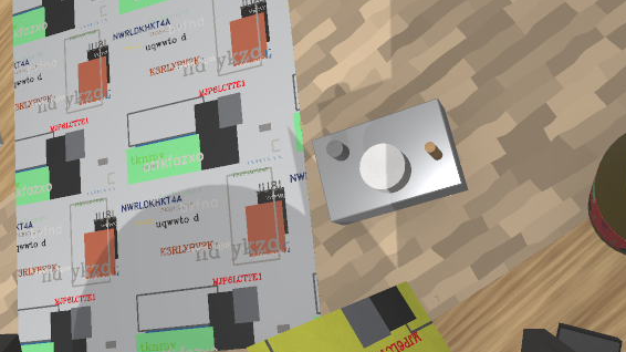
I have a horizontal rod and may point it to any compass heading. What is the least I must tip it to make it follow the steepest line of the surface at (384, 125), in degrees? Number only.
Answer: 0
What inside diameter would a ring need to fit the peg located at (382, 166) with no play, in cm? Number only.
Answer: 2
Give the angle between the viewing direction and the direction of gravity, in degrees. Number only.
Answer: 22
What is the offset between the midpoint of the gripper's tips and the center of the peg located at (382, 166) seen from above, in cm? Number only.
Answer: 7
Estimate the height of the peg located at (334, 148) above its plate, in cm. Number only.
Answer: 1
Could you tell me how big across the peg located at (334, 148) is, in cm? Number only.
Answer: 1
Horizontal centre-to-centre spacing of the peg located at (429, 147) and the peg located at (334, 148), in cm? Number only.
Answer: 5
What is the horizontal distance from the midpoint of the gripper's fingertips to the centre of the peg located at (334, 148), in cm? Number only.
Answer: 10
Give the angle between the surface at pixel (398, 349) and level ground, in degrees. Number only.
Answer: 63
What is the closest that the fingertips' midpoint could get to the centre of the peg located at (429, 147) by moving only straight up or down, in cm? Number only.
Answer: 8
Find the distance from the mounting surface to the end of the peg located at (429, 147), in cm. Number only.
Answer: 2
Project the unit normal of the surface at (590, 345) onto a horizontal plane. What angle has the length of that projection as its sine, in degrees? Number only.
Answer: 0
